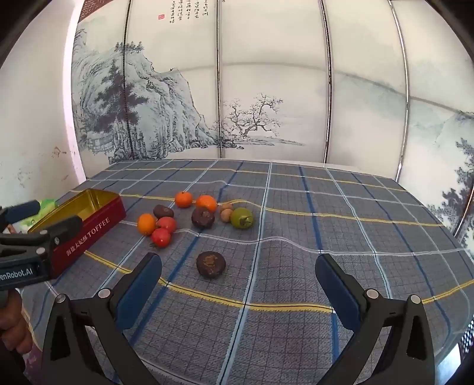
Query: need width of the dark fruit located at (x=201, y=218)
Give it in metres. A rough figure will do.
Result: 0.04 m wide.
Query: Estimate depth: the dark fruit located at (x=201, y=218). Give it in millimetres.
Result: The depth is 312 mm.
